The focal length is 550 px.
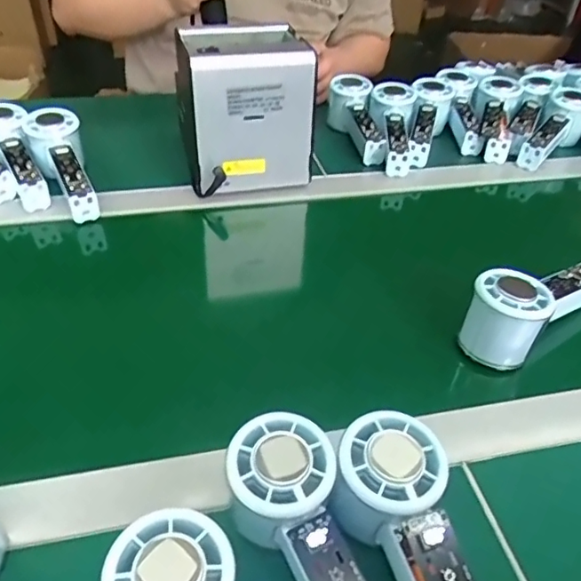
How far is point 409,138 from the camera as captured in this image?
0.654m

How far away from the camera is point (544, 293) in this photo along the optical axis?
406 millimetres

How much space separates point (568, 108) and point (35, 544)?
73.6 centimetres

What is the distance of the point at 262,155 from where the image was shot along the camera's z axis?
581 mm

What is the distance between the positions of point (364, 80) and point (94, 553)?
614 millimetres

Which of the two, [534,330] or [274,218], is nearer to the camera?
[534,330]

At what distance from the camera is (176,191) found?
0.603m

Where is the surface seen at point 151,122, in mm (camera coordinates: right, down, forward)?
(-191, -232, 758)

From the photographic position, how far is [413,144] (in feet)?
2.117

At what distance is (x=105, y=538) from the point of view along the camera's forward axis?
1.024 ft

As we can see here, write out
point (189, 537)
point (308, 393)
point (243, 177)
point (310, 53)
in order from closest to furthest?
point (189, 537) → point (310, 53) → point (243, 177) → point (308, 393)

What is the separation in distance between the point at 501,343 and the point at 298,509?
8.44 inches

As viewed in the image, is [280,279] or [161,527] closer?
[161,527]

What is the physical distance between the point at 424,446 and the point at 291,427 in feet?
0.238

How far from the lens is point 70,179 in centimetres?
55.0

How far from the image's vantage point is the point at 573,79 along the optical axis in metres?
0.774

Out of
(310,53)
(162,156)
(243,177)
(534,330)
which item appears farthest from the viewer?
(162,156)

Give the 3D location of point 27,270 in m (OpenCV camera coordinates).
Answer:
(-0.321, -0.024, 0.673)

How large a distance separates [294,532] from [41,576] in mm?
142

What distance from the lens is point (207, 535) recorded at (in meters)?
0.257

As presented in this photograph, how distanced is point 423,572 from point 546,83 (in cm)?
70.0

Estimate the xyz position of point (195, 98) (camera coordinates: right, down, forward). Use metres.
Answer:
(-0.090, -0.183, 0.524)

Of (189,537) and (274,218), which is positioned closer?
(189,537)
